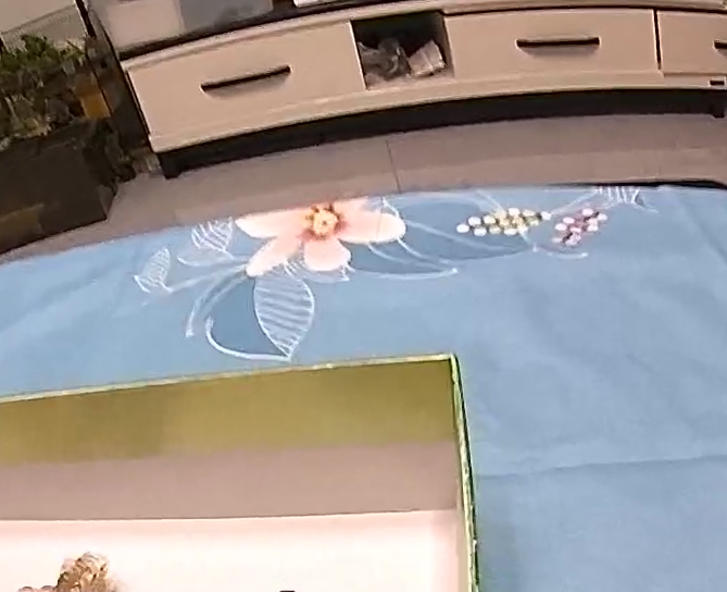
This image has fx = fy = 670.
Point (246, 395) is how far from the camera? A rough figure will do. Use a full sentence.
Along the camera's viewing axis, point (246, 395) is 8 inches out.

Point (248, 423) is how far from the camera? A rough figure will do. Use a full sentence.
Along the camera's viewing axis, point (248, 423) is 9 inches out.

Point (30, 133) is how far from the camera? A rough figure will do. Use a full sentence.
Along the camera's viewing axis, point (30, 133) is 70 inches out.

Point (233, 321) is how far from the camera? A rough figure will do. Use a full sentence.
Along the camera's viewing axis, point (233, 321) is 15 inches out.

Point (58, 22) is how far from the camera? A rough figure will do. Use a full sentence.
Along the camera's viewing axis, point (58, 22) is 71 inches out.

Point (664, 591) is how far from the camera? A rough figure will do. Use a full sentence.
Along the camera's viewing axis, point (664, 591) is 8 inches out.

